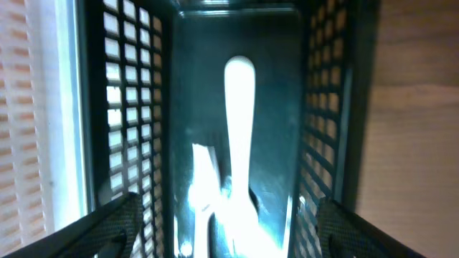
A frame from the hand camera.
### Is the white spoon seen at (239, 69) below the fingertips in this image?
No.

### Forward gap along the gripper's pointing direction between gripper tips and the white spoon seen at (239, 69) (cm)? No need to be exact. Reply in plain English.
Looking down the gripper's axis, the fingertips are behind the white spoon seen at (239, 69) by 10 centimeters.

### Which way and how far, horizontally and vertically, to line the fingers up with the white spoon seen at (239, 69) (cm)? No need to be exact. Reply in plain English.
Depth aside, aligning with the white spoon seen at (239, 69) needs a move of 1 centimeter to the right and 4 centimeters up.

